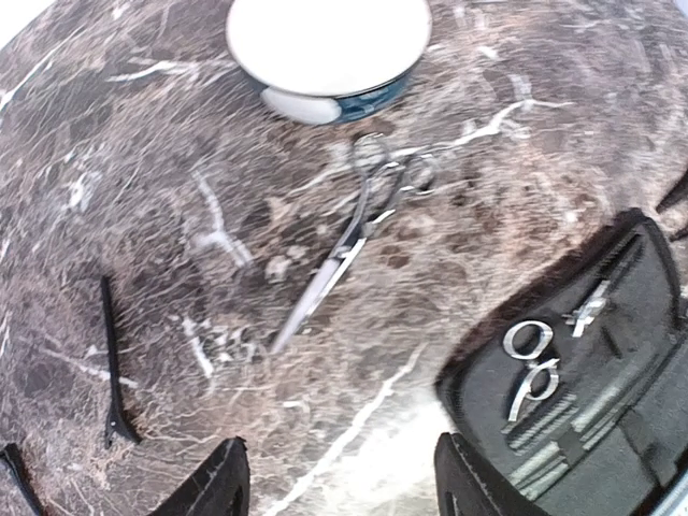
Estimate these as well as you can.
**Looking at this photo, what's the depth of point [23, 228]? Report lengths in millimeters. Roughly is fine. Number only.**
217

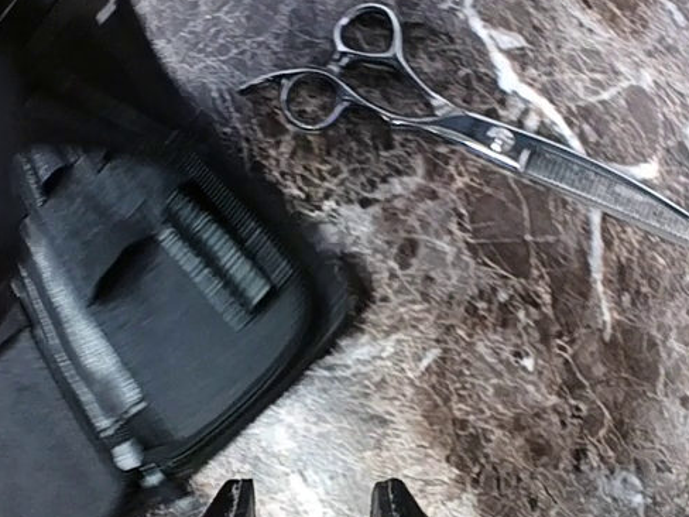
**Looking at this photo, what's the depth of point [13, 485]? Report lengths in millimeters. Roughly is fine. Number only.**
163

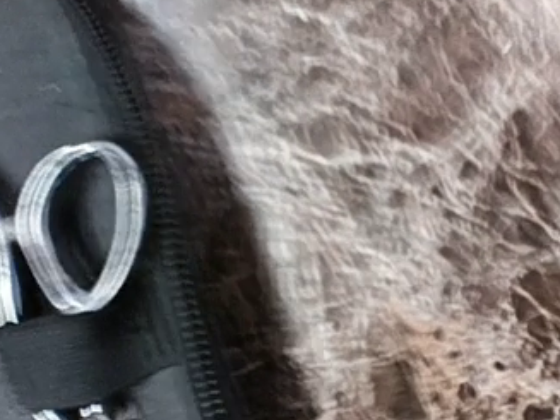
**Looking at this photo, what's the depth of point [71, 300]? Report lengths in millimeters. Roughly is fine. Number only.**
97

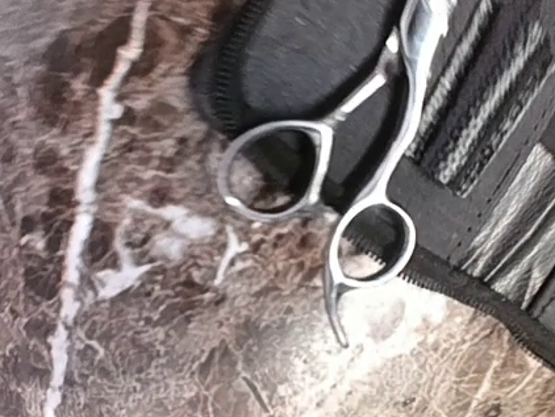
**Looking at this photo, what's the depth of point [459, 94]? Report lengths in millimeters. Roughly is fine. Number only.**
114

